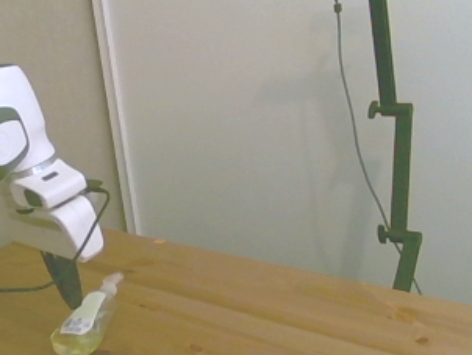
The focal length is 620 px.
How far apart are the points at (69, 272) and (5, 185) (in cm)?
15.5
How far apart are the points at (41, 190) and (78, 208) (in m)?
0.05
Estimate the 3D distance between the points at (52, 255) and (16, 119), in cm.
21.3
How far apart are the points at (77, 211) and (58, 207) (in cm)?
2.3
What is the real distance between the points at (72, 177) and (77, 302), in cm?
20.2
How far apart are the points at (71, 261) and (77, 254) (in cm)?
8.1
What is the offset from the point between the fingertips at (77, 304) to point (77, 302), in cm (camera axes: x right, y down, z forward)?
0.1, -0.5, -1.0
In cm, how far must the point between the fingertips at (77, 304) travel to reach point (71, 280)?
4.6
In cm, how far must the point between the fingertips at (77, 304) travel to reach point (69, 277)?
5.2
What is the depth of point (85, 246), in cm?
75.0
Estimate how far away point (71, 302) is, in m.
0.85
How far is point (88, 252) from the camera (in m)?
0.75
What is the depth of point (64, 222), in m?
0.74
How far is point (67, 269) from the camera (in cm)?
83.2
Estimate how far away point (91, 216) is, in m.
0.76
